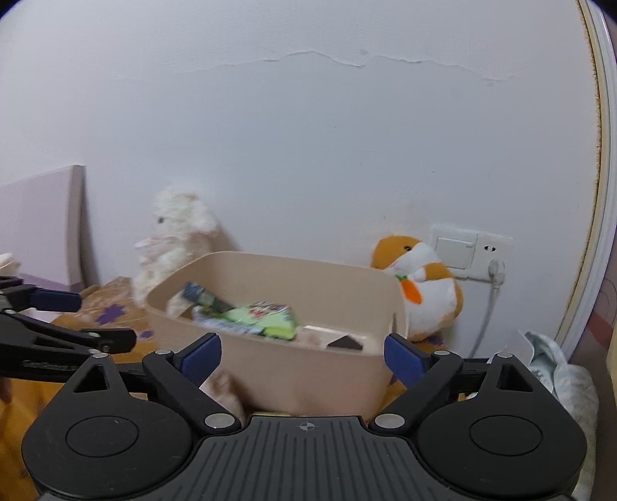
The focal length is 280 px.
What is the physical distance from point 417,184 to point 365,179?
0.089 m

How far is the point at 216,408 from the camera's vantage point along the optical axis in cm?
6.2

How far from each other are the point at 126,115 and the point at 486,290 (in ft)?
2.735

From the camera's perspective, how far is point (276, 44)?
38.5 cm

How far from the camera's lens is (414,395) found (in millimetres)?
67

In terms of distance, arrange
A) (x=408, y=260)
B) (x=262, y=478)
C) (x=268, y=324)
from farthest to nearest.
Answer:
(x=408, y=260), (x=268, y=324), (x=262, y=478)

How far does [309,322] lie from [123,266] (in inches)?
19.32

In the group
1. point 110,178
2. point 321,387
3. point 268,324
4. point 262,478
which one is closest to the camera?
point 262,478

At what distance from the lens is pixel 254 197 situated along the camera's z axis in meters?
0.499

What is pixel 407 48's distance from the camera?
35.3 centimetres

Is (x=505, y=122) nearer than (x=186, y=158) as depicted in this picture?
Yes

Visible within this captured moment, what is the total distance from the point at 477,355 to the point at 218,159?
2.182 feet

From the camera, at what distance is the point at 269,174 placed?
48.0cm

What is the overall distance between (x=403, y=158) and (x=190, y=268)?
38.0cm

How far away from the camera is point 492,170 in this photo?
0.406 meters

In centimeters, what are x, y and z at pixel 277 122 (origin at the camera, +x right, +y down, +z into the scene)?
(-4.7, -25.2, 44.2)

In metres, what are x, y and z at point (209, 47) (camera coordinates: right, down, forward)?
(-0.179, -0.420, 0.398)

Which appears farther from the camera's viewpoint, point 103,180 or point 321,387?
point 103,180

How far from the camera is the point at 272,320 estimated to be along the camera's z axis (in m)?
0.363

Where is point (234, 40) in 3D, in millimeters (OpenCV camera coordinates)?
(-129, -421, 388)

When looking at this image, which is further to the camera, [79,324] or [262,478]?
[79,324]

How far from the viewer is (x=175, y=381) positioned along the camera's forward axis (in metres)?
0.072

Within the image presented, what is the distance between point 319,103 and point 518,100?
14.57 inches
